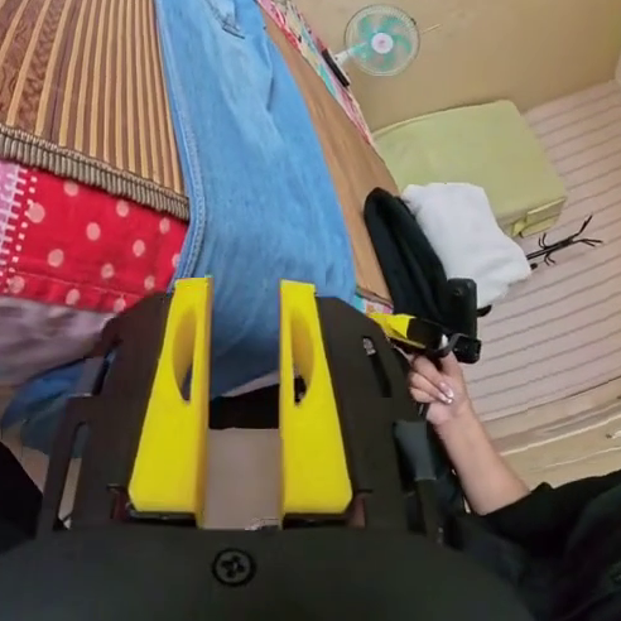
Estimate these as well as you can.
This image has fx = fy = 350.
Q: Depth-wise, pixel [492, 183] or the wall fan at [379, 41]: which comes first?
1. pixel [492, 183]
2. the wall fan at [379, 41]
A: 2. the wall fan at [379, 41]
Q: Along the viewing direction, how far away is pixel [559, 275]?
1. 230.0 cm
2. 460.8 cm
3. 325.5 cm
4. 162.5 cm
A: 1. 230.0 cm
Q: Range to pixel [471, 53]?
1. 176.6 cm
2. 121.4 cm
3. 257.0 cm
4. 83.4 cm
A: 1. 176.6 cm
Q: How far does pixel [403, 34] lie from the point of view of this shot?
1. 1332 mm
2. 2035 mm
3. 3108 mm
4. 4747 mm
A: 1. 1332 mm
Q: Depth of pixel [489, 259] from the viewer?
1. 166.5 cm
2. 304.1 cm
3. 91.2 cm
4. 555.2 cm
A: 3. 91.2 cm
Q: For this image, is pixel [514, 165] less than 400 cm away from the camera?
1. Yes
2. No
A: 1. Yes
